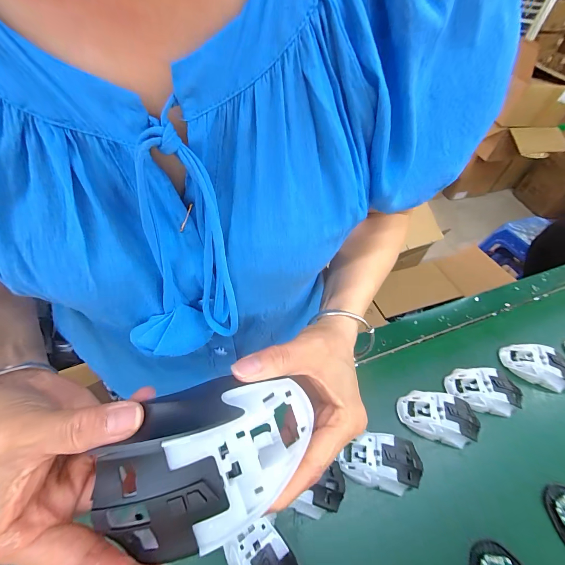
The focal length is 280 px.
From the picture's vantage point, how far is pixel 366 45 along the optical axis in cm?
13.0

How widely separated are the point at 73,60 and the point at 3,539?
0.681 ft

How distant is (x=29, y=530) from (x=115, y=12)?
225 millimetres

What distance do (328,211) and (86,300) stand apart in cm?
15.4

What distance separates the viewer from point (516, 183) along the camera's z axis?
207.6 centimetres

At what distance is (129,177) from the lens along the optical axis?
0.14 m

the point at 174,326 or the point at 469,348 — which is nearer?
the point at 174,326

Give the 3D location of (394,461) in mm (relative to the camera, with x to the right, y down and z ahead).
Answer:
(146, 234, 366)

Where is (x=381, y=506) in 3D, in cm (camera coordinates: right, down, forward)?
(12.8, 29.1, 36.4)

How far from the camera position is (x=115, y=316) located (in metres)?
0.19

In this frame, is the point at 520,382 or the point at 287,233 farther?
the point at 520,382

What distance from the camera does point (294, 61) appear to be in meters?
0.13

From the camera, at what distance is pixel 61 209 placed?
13.5 cm

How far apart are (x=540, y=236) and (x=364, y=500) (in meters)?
1.32

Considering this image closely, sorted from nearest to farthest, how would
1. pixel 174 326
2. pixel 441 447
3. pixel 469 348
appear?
pixel 174 326 < pixel 441 447 < pixel 469 348

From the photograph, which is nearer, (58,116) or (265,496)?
(58,116)

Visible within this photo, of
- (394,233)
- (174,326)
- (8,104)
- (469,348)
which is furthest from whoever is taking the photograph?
(469,348)

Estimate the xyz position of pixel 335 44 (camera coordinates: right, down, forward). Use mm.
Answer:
(24, -110, 129)

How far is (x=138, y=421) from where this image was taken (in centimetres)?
14.1

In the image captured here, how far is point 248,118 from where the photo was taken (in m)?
0.14

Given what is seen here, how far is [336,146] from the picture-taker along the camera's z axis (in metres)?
0.15

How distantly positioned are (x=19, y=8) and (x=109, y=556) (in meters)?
0.23

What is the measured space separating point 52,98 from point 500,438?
0.61 meters
